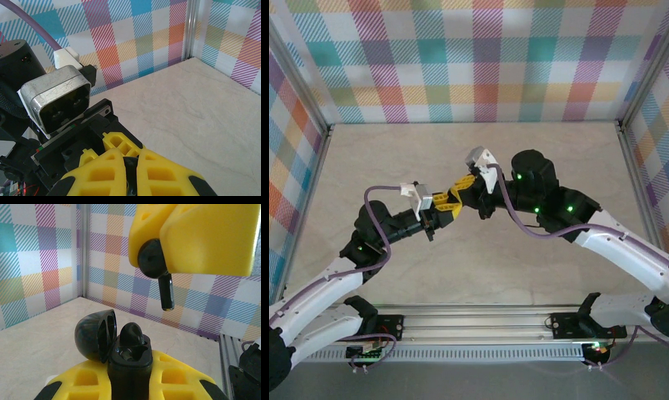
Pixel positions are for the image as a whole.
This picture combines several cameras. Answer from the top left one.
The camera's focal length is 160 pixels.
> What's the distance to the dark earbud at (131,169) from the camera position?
Around 9.1 cm.
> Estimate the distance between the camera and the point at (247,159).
Looks like 41.8 cm.
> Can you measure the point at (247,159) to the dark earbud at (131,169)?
Best guess: 46.8 cm.
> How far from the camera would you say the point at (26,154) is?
Somewhere near 37.3 cm.
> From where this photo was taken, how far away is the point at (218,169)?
About 41.0 cm from the camera.
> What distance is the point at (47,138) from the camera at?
About 16.1 cm from the camera.
